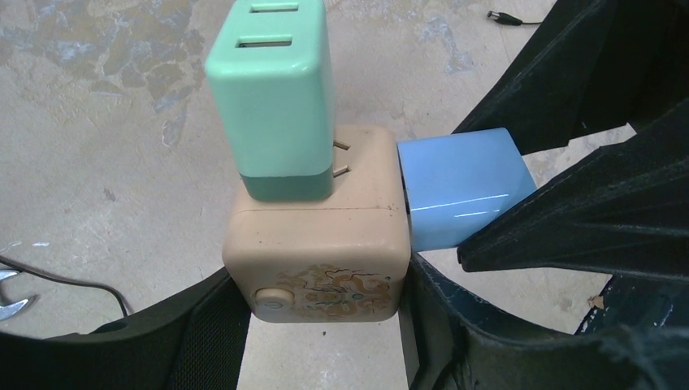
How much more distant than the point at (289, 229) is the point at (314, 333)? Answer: around 171 millimetres
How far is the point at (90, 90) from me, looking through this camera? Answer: around 248 millimetres
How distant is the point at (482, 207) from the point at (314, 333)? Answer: around 201 millimetres
